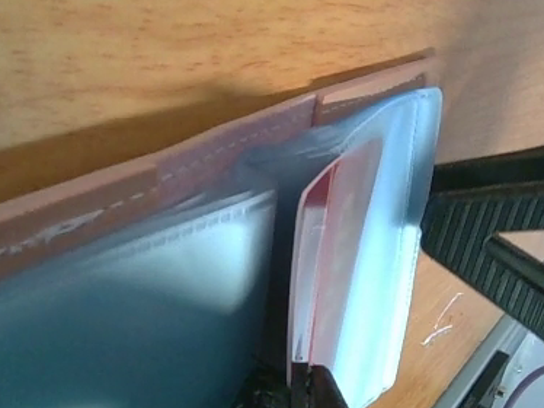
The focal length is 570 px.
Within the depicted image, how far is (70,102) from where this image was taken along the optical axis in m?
0.07

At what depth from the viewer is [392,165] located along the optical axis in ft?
0.44

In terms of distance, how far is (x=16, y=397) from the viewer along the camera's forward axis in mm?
61

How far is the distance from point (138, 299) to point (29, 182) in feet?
0.06

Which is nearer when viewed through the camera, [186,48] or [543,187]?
[186,48]

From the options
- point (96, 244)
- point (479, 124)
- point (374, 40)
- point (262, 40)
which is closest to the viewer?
point (96, 244)

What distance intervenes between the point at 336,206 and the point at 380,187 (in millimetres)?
27

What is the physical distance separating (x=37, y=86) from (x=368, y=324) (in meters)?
0.10

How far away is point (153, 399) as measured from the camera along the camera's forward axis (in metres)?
0.08

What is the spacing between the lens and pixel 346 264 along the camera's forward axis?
0.12 m

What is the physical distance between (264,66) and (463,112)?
0.371ft

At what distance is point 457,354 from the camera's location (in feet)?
1.11

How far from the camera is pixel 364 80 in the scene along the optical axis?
0.12 m

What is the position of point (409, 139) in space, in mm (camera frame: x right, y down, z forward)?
(33, -16, 136)

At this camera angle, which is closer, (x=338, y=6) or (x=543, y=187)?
(x=338, y=6)

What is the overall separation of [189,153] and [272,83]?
2.2 centimetres

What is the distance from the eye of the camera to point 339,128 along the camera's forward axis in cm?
11.1

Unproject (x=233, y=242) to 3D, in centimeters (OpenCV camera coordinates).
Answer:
(-0.5, 0.5, 8.1)

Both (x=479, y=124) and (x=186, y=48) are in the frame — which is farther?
(x=479, y=124)

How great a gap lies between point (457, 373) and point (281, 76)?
34.4 centimetres

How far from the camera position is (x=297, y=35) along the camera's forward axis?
9.7 centimetres

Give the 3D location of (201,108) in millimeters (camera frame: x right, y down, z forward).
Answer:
(-10, -14, 85)

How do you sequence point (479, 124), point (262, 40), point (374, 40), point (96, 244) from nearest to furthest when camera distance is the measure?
point (96, 244) → point (262, 40) → point (374, 40) → point (479, 124)
